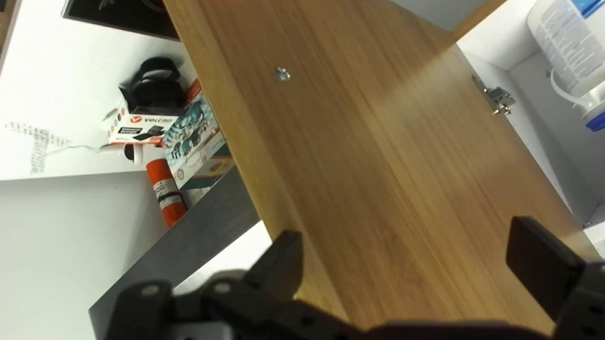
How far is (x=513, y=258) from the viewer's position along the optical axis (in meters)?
0.151

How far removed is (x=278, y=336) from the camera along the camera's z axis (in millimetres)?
94

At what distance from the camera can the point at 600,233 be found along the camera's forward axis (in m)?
0.474

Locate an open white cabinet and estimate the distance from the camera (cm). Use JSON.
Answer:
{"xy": [564, 143], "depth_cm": 70.7}

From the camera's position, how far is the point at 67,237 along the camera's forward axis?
130.4 cm

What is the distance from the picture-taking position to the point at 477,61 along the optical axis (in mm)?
601

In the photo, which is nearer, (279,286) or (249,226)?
(279,286)

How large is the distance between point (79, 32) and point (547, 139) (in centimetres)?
94.1

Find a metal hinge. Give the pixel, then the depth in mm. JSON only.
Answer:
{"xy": [498, 99], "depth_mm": 497}

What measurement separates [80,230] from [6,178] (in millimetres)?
255

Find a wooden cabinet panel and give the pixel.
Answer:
(383,164)

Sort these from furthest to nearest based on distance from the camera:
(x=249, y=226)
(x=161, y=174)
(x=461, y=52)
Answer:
(x=161, y=174) → (x=461, y=52) → (x=249, y=226)

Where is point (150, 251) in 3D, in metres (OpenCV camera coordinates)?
(-0.235, 0.127, 0.631)

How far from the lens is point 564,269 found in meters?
0.120

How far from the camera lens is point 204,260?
0.528 metres

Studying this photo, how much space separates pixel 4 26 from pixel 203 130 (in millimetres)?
501

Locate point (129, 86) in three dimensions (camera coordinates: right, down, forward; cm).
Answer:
(-45.7, -22.2, 109.2)

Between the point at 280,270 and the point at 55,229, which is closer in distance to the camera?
the point at 280,270

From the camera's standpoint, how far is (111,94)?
3.595 feet

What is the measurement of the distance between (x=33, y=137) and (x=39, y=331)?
1.789 feet
